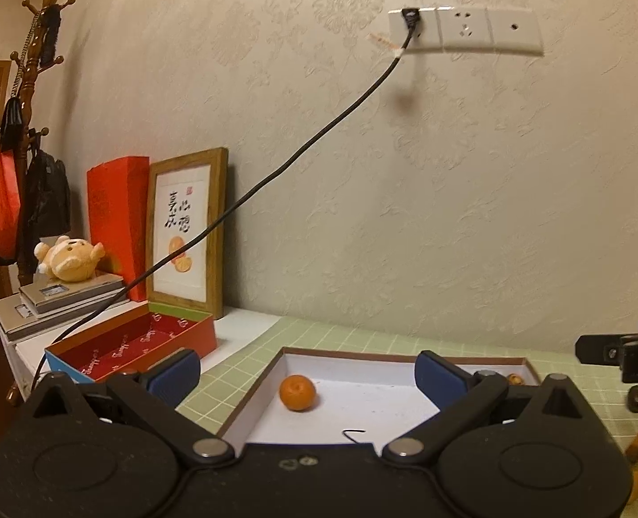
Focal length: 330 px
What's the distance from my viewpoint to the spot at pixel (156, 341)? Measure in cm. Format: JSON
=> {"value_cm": 54.3}
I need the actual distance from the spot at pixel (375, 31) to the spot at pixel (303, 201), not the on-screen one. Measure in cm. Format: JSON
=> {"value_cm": 35.4}
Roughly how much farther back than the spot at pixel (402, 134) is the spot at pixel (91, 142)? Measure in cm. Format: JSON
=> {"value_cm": 42.7}
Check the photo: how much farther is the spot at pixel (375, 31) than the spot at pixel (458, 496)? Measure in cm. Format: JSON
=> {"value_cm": 44.6}
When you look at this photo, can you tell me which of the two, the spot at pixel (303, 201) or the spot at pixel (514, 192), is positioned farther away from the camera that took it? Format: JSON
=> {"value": "spot at pixel (303, 201)"}
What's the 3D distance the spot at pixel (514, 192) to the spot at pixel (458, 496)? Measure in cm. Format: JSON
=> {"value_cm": 52.5}
